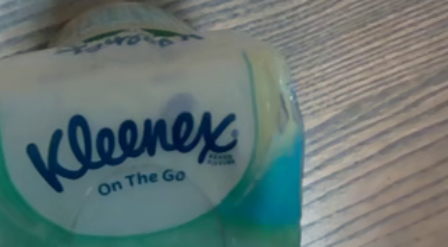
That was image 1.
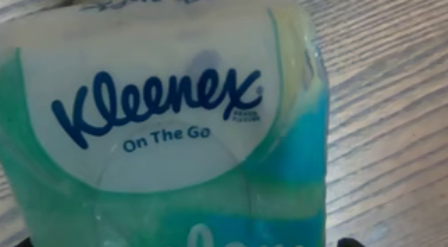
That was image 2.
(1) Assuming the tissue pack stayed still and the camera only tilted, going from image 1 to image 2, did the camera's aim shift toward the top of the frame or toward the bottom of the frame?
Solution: Toward the bottom of the frame.
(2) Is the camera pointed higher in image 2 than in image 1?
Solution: No.
